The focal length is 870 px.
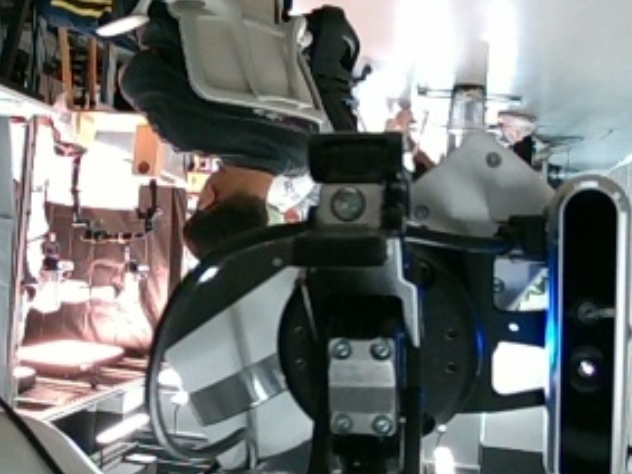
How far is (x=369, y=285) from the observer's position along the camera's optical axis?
0.29 metres

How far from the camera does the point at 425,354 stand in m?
0.35

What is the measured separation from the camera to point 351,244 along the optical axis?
0.29 meters

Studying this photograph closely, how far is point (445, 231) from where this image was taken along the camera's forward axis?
1.177 ft

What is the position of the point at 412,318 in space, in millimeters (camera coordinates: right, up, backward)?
(31, -27, -293)

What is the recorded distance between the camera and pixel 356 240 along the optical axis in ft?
0.95

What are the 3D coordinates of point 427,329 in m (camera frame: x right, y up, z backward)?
(0.043, -0.037, -0.348)

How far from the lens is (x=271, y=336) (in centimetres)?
32.9

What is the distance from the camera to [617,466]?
0.31 m

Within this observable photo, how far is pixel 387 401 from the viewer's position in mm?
285

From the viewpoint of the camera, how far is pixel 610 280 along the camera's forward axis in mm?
310
